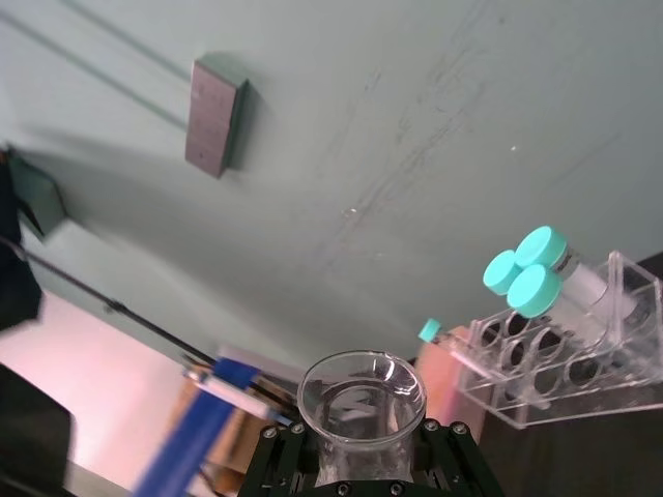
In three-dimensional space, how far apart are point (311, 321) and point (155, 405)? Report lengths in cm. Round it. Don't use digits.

One hundred thirty-six centimetres.

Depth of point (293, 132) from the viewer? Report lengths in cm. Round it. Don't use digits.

Seventy-nine centimetres.

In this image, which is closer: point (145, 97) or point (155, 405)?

Point (145, 97).

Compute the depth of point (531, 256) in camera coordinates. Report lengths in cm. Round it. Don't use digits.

Twenty-eight centimetres.

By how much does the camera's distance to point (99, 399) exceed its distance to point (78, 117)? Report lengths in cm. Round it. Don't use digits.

One hundred twelve centimetres.

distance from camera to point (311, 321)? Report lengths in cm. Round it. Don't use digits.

One hundred thirty-nine centimetres.

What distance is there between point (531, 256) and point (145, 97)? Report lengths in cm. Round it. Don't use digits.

Eighty-seven centimetres.

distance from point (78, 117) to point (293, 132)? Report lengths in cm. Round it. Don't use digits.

Sixty-three centimetres.

